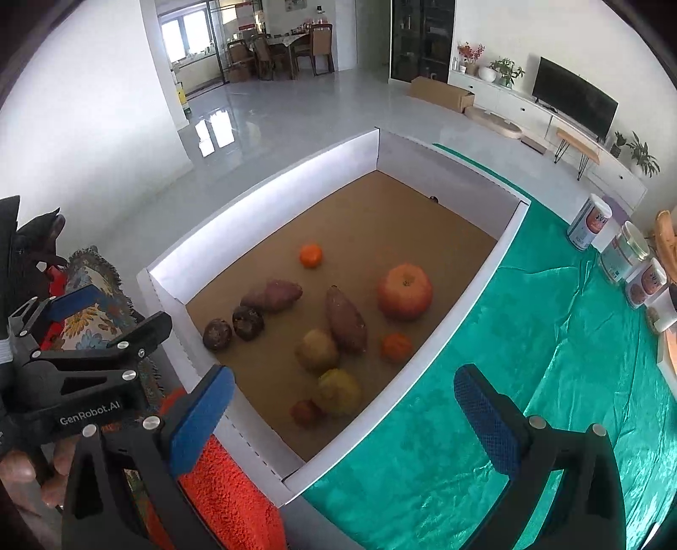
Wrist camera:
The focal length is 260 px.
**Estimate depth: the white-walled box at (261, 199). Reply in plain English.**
From the lens, the white-walled box at (261, 199) is about 34.6 centimetres away.

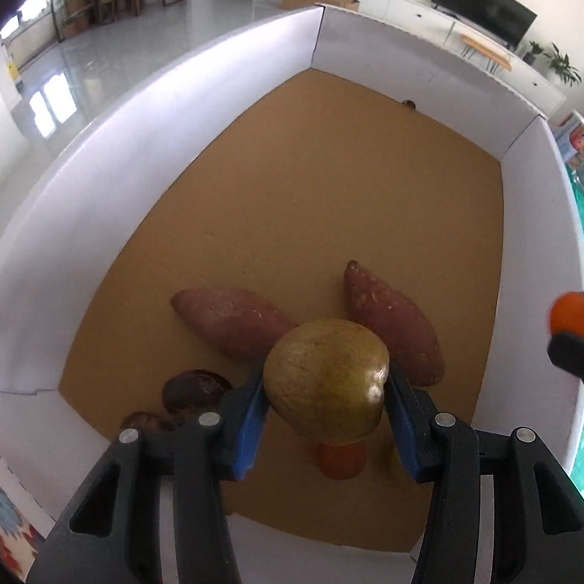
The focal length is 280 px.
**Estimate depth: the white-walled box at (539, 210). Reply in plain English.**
From the lens, the white-walled box at (539, 210) is about 19.1 centimetres away.

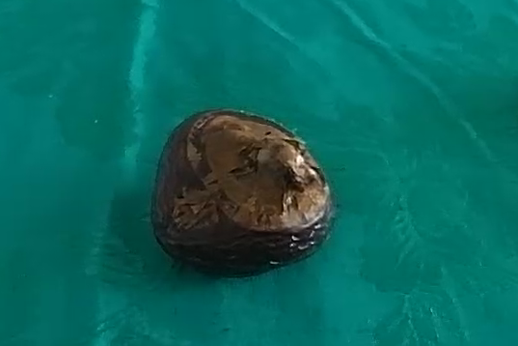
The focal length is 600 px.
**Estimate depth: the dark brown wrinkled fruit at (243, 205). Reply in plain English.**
From the lens, the dark brown wrinkled fruit at (243, 205) is about 12.4 centimetres away.

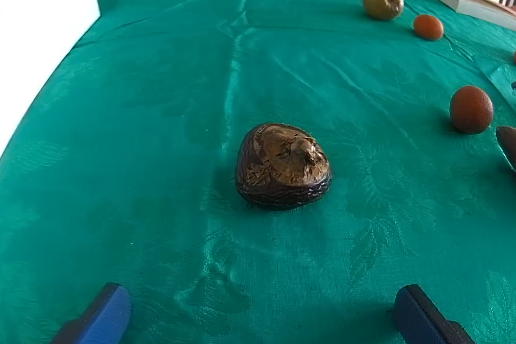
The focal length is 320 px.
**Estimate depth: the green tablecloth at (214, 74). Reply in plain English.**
From the lens, the green tablecloth at (214, 74) is about 21.0 centimetres away.

